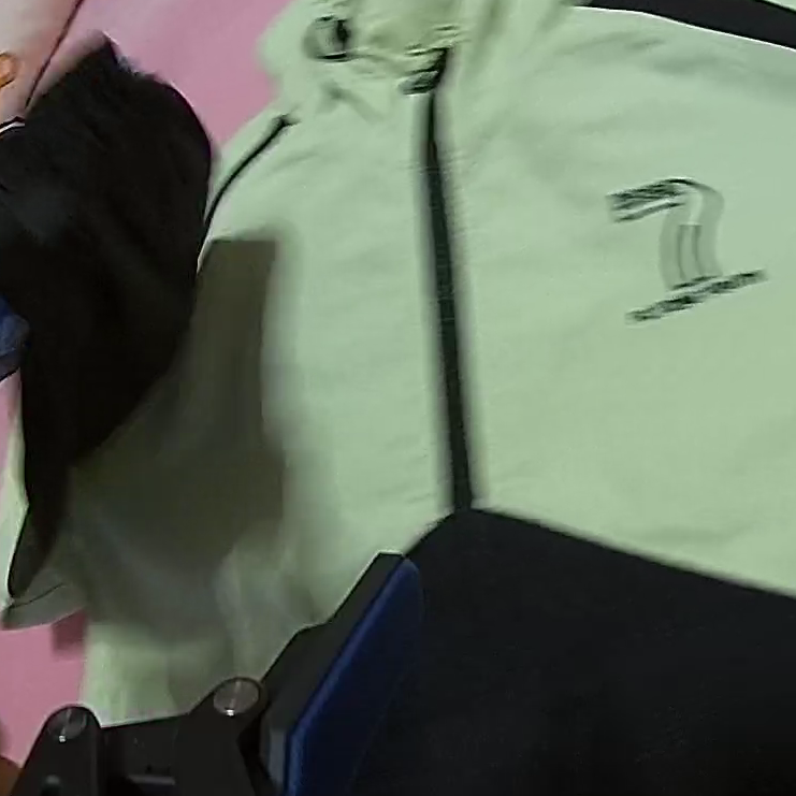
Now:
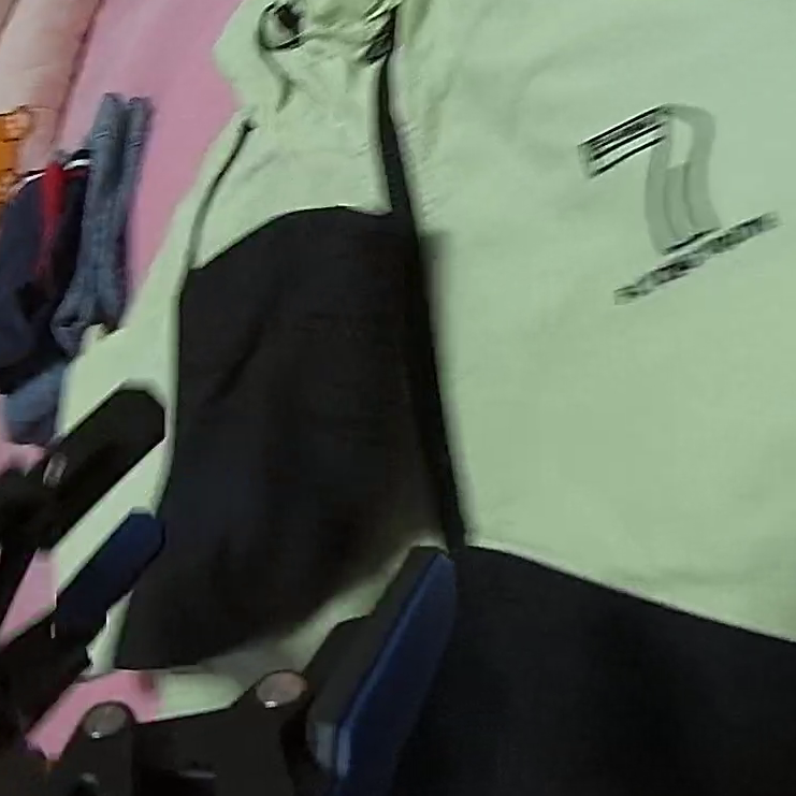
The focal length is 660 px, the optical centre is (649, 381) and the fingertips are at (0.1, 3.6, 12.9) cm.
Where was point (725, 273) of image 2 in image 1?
[722, 309]
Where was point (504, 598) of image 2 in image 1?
[502, 556]
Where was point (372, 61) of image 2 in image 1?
[417, 91]
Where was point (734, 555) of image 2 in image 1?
[716, 520]
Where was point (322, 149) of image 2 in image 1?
[364, 157]
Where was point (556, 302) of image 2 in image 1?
[576, 316]
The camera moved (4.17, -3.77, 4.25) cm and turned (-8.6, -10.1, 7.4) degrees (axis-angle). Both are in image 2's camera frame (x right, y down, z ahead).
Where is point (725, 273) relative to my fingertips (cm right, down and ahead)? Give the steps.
Same point in image 1: (722, 309)
Lens distortion: small
Without the rotation = (722, 309) rotated by (8.6, 10.1, -7.4) degrees = (830, 184)
Disparity in x = 830 - 725 = 105 px
Pixels from centre = 830 - 649 = 181 px
Depth = (focal length · move right - pixels from centre · move ahead) / disparity = (660 · 4.17 - 181 · 4.25) / 105 = (2752.2 - 769.25) / 105 = 1982.95 / 105 = 18.9 cm
Right of the camera = (x - centre x) · depth / focal length = (725 - 649) · 18.9 / 660 = 2.2 cm
Down from the camera = (y - centre y) · depth / focal length = (273 - 381) · 18.9 / 660 = -3.1 cm
From the fingertips = (right, down, depth) - fingertips = (2.2, -3.1, 18.9) - (0.1, 3.6, 12.9) = (2.1, -6.7, 6.0) cm
Would the fingertips close on that exact spot? no
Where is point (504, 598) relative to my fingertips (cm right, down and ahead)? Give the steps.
Same point in image 1: (502, 556)
Lens distortion: small
Without the rotation = (502, 556) rotated by (8.6, 10.1, -7.4) degrees = (639, 460)
Disparity in y = 460 - 598 = -138 px
Pixels from centre = 460 - 381 = 79 px
Depth = (focal length · move down - pixels from centre · move ahead) / disparity = (660 · (-3.77) - 79 · 4.25) / (-138) = (-2488.2 - 335.75) / (-138) = -2823.95 / (-138) = 20.5 cm
Right of the camera ≈ -4.8 cm
Down from the camera ≈ 7.1 cm
From the fingertips = (right, down, depth) - fingertips = (-4.8, 7.1, 20.5) - (0.1, 3.6, 12.9) = (-4.9, 3.5, 7.6) cm
Would the fingertips close on that exact spot? no
